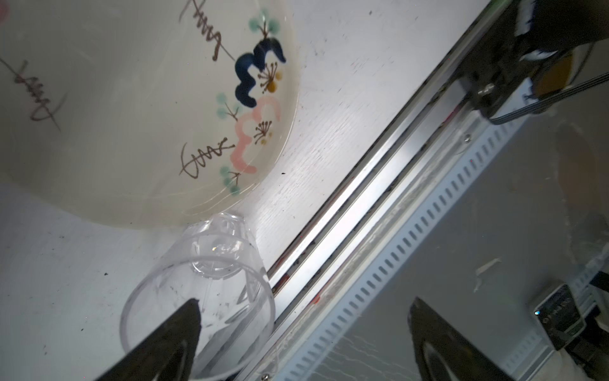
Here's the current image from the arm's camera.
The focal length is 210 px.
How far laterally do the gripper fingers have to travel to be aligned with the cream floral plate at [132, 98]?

114 millimeters left

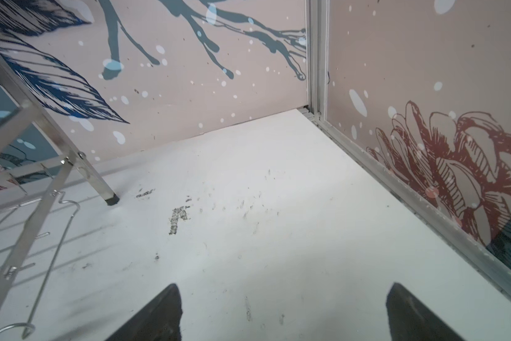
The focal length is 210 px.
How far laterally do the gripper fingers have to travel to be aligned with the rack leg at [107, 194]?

265 millimeters left

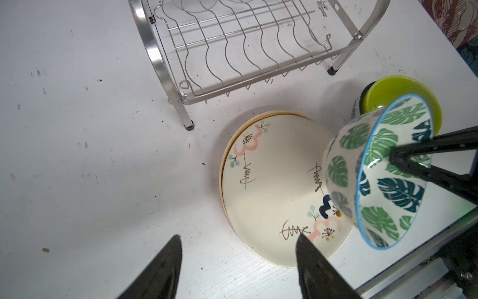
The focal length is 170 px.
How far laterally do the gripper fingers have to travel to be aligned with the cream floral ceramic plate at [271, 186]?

53 millimeters right

